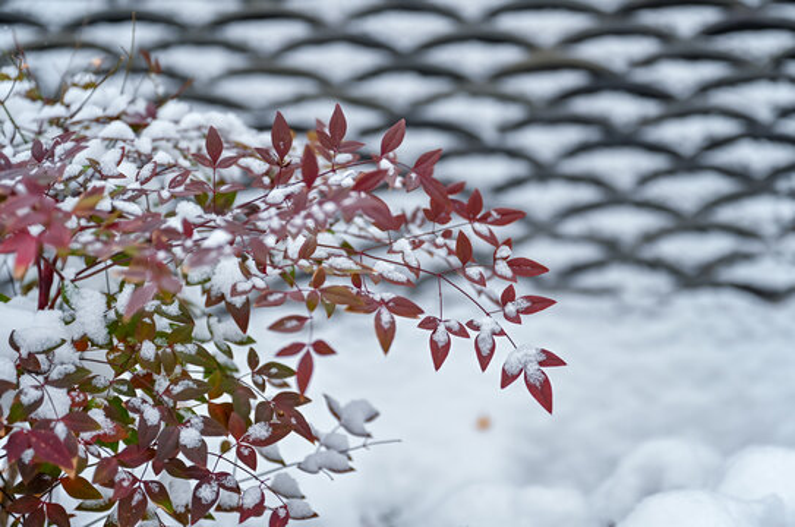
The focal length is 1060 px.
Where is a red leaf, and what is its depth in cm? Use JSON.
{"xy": [273, 436], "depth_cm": 79.9}
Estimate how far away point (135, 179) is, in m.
0.82
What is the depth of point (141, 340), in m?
0.78
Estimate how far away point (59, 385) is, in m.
0.74
